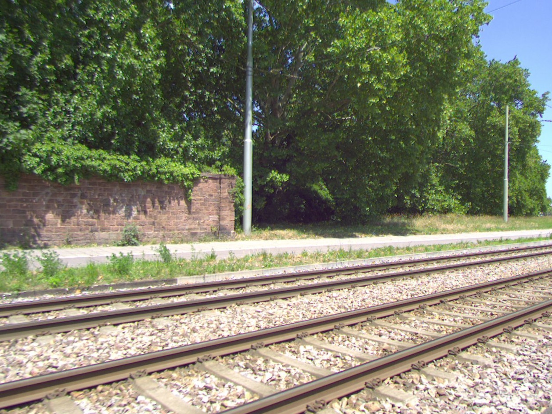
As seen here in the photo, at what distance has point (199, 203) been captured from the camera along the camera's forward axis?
1527 centimetres

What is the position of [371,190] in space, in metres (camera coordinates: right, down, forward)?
(5.95, -0.98, 26.96)

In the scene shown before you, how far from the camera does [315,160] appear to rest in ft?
70.0

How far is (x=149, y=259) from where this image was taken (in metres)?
10.0

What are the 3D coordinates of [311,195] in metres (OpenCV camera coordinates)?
(3.35, -1.02, 41.18)

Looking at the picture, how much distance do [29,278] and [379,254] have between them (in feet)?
29.8

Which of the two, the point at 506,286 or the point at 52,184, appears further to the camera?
the point at 52,184

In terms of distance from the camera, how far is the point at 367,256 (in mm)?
12530

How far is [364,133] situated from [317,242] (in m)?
8.10

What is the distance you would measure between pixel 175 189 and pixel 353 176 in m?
14.4

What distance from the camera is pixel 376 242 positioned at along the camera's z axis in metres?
16.8

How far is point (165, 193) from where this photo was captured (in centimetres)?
1450

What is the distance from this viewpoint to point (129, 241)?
538 inches

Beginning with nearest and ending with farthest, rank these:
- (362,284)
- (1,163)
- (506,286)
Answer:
1. (362,284)
2. (506,286)
3. (1,163)

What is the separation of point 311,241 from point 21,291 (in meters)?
11.1

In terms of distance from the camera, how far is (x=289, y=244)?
1483 centimetres

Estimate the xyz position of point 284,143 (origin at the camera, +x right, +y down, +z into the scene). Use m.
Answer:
(0.50, -3.37, 24.22)

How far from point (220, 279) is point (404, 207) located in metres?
43.5

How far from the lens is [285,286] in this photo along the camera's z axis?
8421 mm

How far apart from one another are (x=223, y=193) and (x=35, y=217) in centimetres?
597

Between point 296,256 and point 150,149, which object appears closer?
point 296,256

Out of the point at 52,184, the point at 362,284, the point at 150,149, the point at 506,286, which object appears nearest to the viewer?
the point at 362,284

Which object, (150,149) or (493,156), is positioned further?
(493,156)
